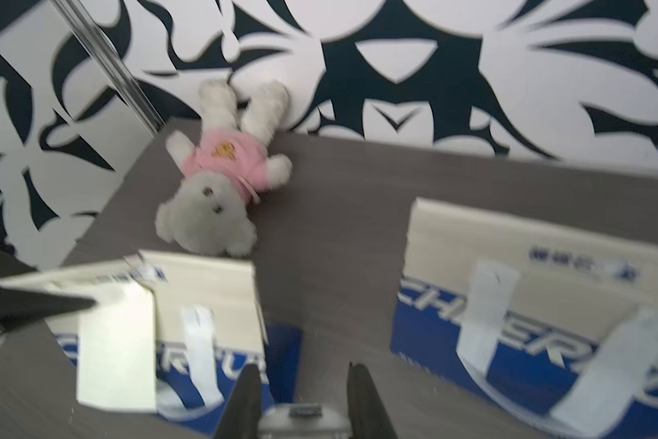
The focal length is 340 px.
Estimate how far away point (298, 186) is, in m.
0.61
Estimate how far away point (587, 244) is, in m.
0.18
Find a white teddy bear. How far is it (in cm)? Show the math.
Location: (230, 169)
Opposite edges: (172, 158), (290, 175)
Apparent size = sqrt((290 - 172)^2 + (175 - 158)^2) = 119 px
Physical size ≈ 20.6 cm
Depth = focal length * physical size / apparent size = 340 * 20.6 / 119 = 58.9 cm
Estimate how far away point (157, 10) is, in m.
0.59
